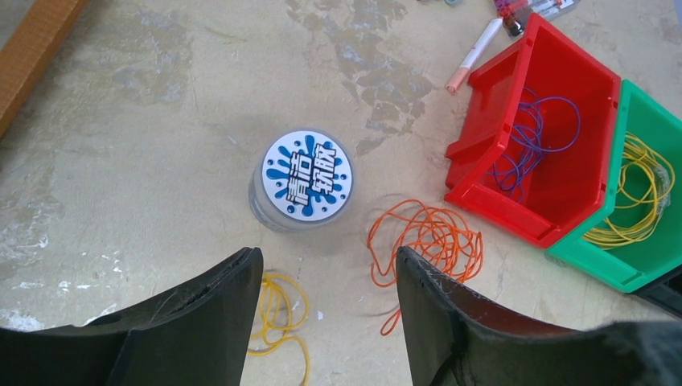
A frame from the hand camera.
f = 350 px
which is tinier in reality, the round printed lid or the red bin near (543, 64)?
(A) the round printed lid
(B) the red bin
(A)
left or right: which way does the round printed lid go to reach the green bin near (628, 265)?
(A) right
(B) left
(A)
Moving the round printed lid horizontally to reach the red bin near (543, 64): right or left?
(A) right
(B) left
(A)
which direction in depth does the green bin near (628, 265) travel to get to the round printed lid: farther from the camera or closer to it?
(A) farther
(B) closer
(B)
